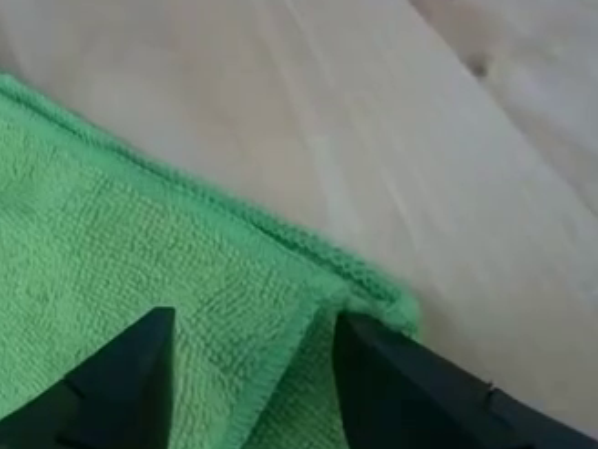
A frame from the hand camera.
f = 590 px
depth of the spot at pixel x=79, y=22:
6.6 inches
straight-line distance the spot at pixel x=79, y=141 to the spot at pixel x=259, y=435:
3.6 inches
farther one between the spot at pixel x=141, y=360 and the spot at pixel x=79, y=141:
the spot at pixel x=79, y=141
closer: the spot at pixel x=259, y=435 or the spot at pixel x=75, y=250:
the spot at pixel x=259, y=435
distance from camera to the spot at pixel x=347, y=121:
5.2 inches
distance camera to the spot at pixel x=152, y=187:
5.7 inches
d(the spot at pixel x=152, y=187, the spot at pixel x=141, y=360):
2.9 inches
